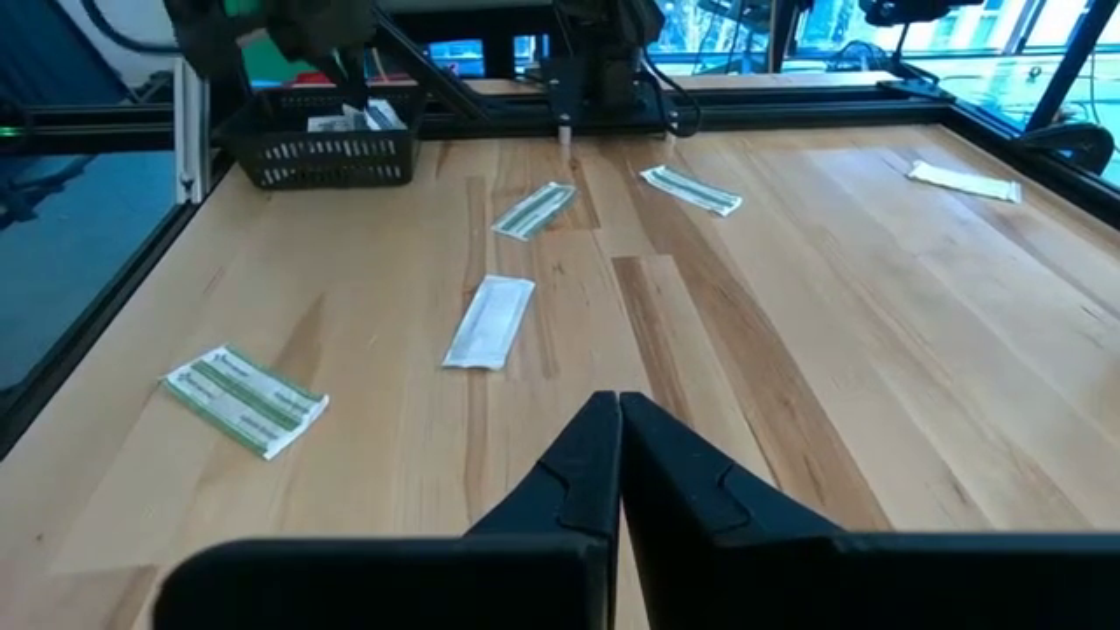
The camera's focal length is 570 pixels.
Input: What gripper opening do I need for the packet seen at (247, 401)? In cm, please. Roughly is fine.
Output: 4 centimetres.
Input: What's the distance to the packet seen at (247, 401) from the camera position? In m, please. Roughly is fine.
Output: 0.29 metres.
